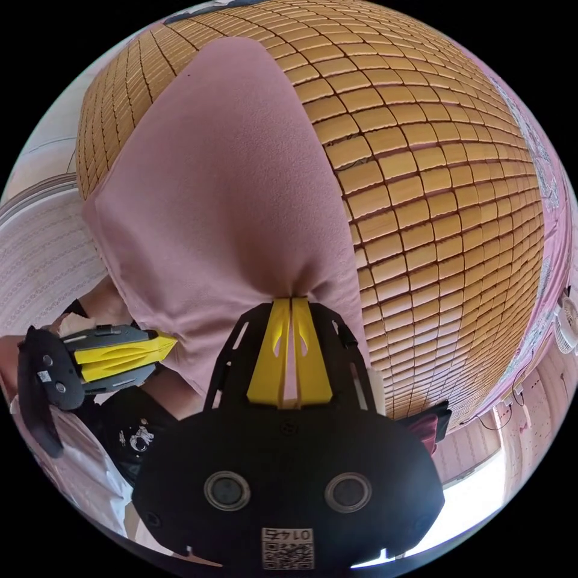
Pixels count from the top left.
Find the distance between the surface at (400, 355) and the surface at (419, 356).
(1) 27 mm (2) 61 mm (3) 41 mm (4) 91 mm
Answer:
3
Can you measure the surface at (383, 350) to the surface at (412, 261)?
(1) 133 mm (2) 248 mm (3) 461 mm
Answer:
1
Say which is more distant from the camera: the surface at (248, 397) or the surface at (412, 261).
(1) the surface at (248, 397) (2) the surface at (412, 261)
Answer:
2
distance from camera to the surface at (400, 355)?
(1) 92 mm (2) 60 mm (3) 219 mm (4) 142 mm
Answer:
3
How far is the surface at (435, 316) from the surface at (248, 397)?
(1) 118 mm (2) 249 mm (3) 56 mm
Answer:
2
Which of the surface at (419, 356) or the surface at (416, 203) is the shorter distance from the camera?
(1) the surface at (416, 203) (2) the surface at (419, 356)
Answer:
1
Guess how far the surface at (435, 316) is from the lens.
(1) 98 mm (2) 334 mm (3) 181 mm (4) 53 mm
Answer:
3
I'd like the distance from the camera to the surface at (383, 350).
(1) 217 mm (2) 136 mm
Answer:
1
